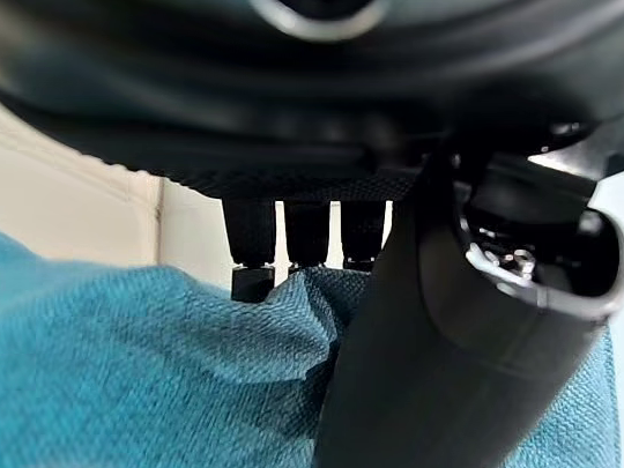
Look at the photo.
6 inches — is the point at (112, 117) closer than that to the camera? yes
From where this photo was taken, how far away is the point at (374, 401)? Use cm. Around 8.7 centimetres.
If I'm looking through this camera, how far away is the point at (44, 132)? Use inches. Roughly 3.0 inches from the viewpoint.
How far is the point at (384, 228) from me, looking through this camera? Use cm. 11.8 centimetres from the camera.
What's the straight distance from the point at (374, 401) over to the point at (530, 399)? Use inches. roughly 1.4 inches
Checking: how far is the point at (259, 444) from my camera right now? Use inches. Estimated at 3.8 inches.
